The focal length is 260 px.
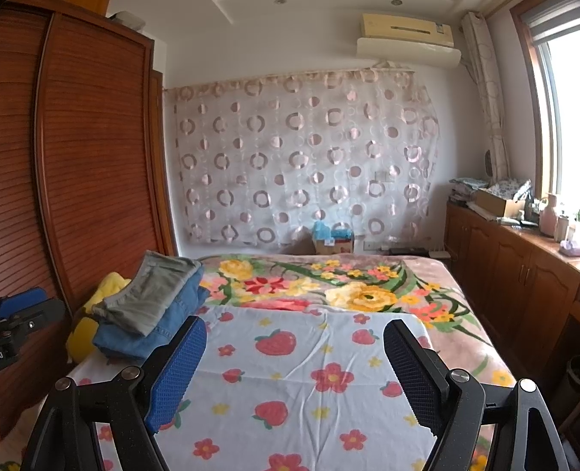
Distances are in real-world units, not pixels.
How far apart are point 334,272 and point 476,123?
1875 millimetres

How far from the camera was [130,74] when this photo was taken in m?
0.975

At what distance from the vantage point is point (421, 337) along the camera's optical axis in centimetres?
43.8

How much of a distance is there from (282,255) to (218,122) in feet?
4.306

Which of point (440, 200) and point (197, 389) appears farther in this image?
point (440, 200)

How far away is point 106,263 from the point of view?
37.02 inches

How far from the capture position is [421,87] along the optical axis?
173.3 centimetres

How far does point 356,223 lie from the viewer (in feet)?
7.093

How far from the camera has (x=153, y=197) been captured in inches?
51.32

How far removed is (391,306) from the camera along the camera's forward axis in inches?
40.16

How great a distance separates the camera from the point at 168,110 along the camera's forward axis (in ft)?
6.766

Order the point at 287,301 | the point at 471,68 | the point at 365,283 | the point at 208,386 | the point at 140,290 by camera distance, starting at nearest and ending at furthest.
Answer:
the point at 208,386, the point at 140,290, the point at 287,301, the point at 365,283, the point at 471,68

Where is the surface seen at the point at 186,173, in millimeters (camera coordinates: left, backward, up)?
(928, -2214, 565)

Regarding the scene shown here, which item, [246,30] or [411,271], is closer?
[411,271]

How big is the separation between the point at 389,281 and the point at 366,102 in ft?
4.720

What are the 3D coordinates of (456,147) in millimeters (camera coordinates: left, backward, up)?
(-1417, -1841, 773)

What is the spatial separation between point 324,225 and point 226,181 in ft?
3.015

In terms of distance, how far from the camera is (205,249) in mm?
2415

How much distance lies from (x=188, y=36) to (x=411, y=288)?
276.1 cm

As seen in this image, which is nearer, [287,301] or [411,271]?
[287,301]

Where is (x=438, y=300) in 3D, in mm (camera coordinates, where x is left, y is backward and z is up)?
(-655, -1007, -282)

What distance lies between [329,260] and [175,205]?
1604mm

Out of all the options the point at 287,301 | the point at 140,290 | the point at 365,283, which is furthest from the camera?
the point at 365,283
